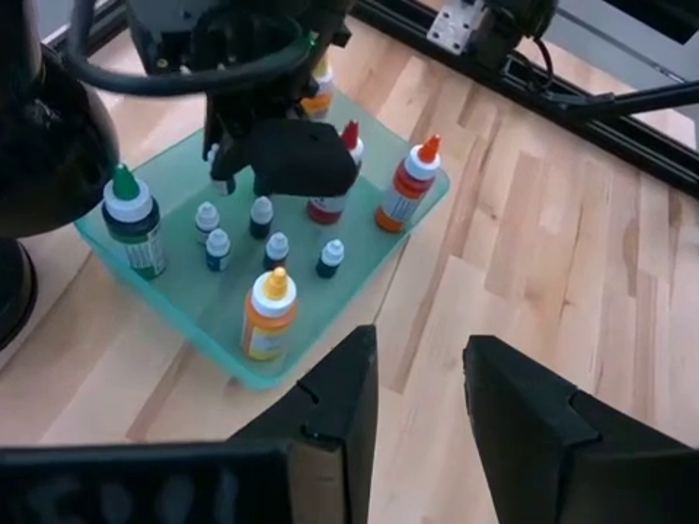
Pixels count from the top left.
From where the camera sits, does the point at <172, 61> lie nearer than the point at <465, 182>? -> yes
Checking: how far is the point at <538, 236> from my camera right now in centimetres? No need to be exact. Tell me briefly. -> Roughly 51 centimetres from the viewpoint.
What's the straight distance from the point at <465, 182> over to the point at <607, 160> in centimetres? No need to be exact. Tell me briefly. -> Around 24 centimetres.
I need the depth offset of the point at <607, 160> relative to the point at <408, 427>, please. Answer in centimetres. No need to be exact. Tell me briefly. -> Looks like 23 centimetres.
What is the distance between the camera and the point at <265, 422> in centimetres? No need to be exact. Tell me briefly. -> 6 centimetres, roughly.
